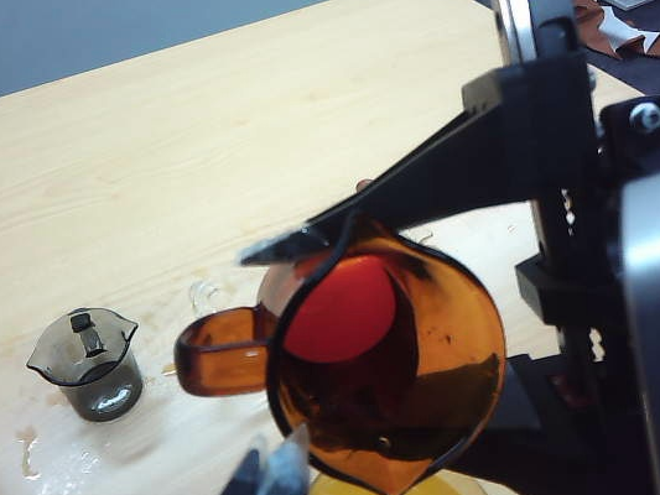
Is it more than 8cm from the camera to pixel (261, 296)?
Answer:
yes
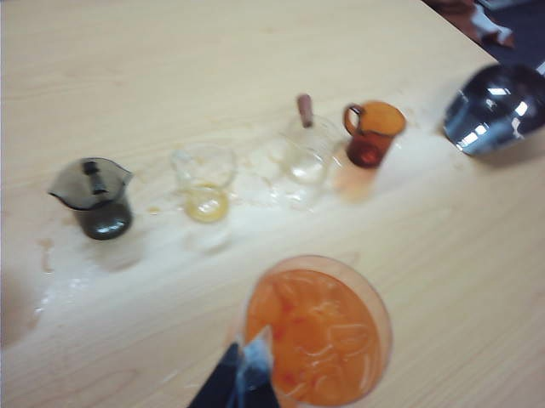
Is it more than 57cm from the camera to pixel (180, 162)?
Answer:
no
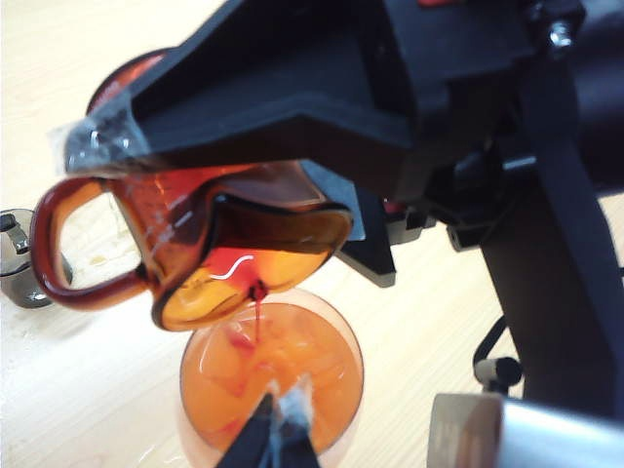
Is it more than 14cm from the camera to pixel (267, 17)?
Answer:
no
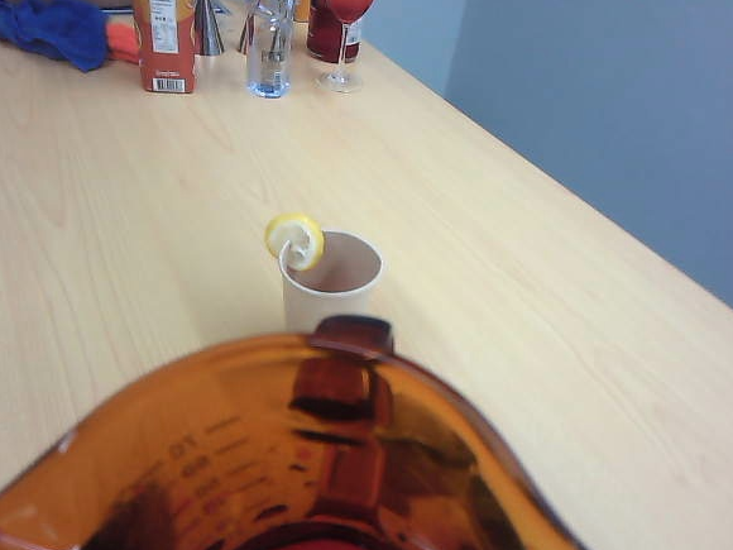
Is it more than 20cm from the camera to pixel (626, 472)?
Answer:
yes
